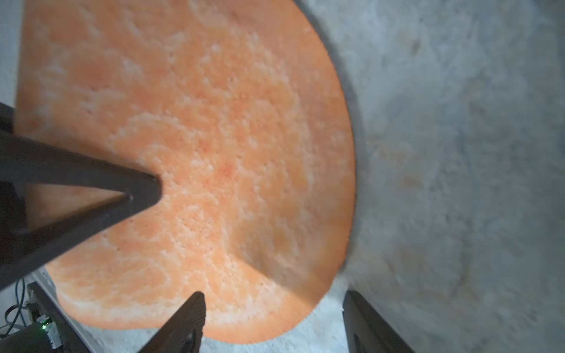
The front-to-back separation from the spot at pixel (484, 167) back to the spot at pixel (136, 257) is 66 millimetres.
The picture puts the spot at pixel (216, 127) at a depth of 95 millimetres.
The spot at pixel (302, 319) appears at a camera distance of 106 millimetres.
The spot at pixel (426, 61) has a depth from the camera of 70 millimetres.
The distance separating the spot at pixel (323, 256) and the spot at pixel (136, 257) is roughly 124 millimetres.
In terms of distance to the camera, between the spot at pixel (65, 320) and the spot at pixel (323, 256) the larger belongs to the spot at pixel (65, 320).
